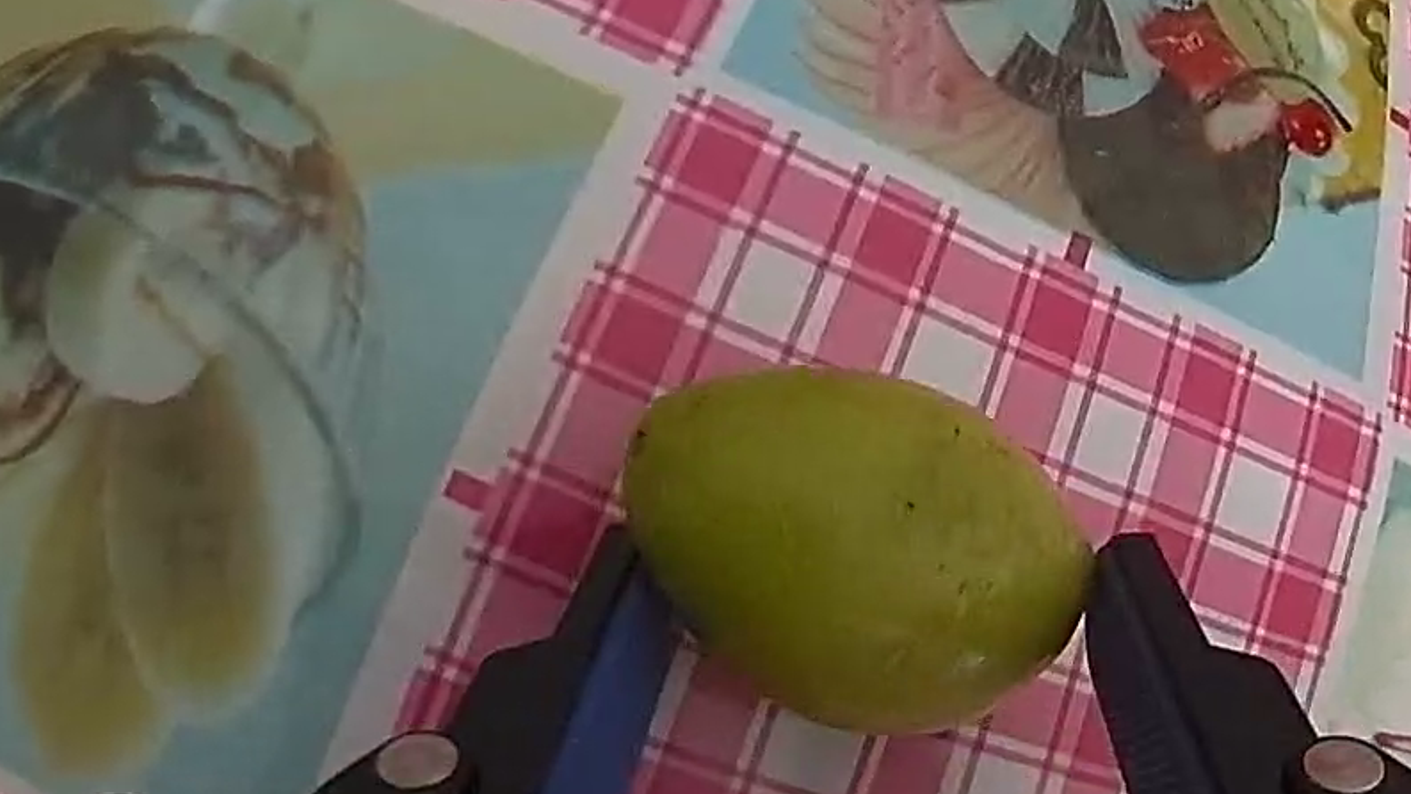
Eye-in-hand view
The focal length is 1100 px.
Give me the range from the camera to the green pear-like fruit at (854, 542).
98 mm

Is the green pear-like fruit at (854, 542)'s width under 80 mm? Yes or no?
Yes

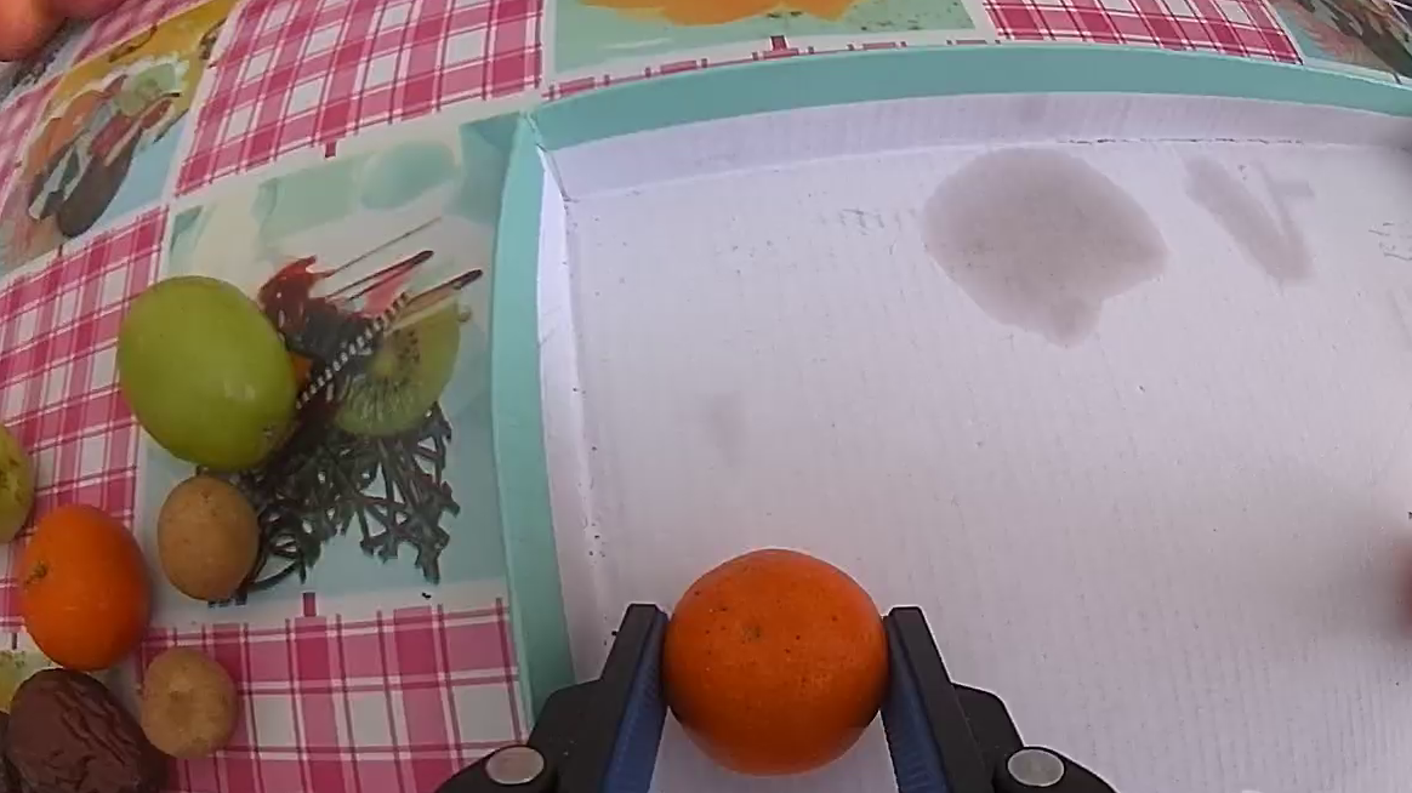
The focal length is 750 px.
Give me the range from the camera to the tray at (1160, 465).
142 mm

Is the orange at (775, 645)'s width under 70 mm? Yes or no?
Yes

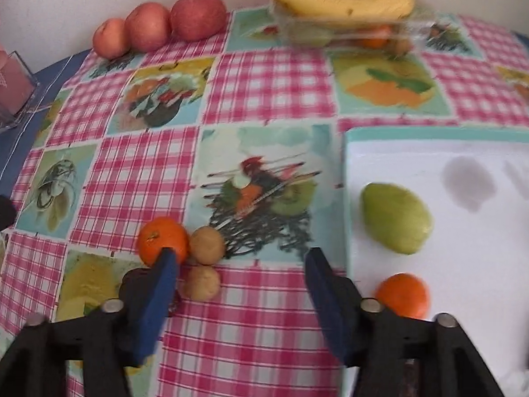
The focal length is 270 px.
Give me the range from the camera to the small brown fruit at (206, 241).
174 mm

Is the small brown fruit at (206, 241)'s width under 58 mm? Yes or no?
Yes

